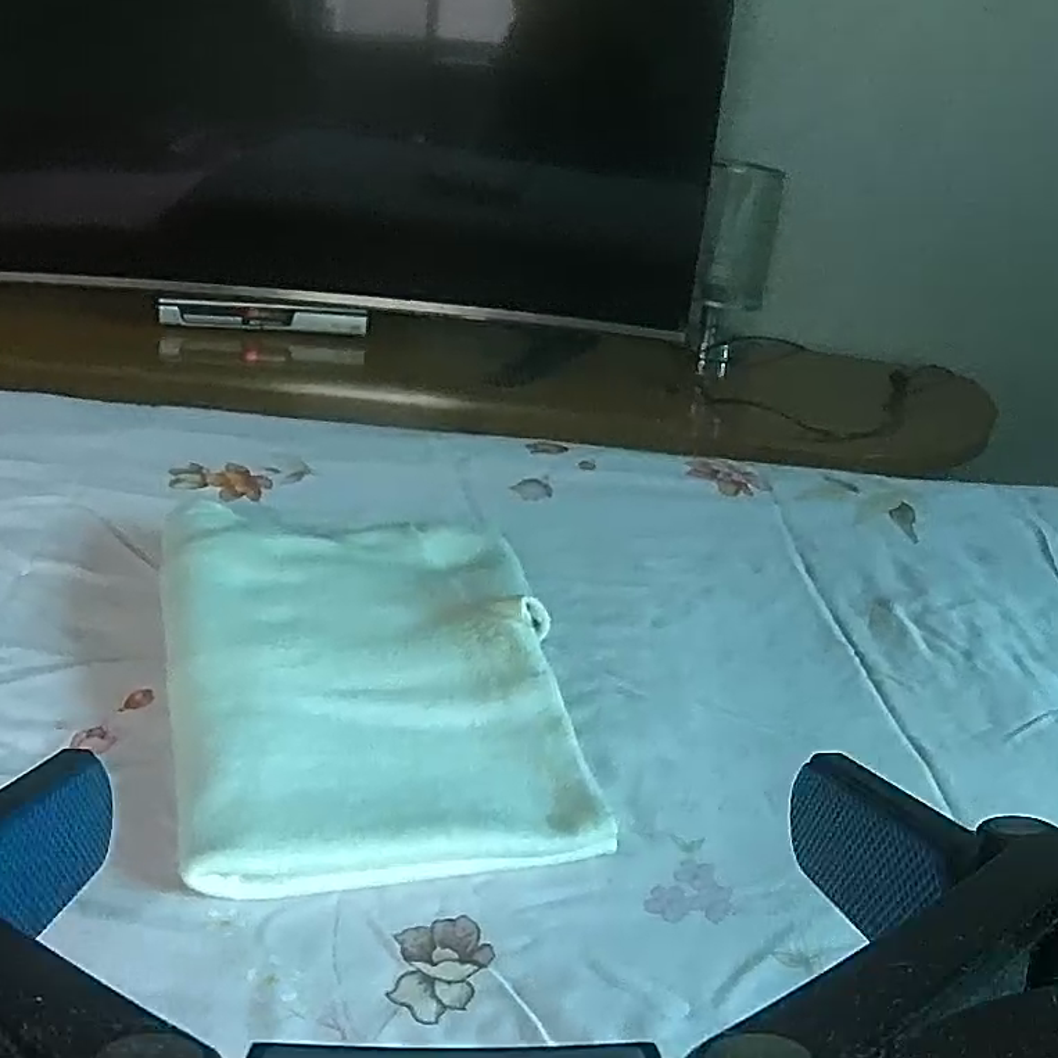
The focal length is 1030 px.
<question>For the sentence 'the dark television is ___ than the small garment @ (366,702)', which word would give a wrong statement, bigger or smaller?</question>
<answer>smaller</answer>
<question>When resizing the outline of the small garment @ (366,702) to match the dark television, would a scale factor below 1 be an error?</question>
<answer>yes</answer>
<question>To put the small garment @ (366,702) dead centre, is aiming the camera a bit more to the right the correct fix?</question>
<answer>no</answer>
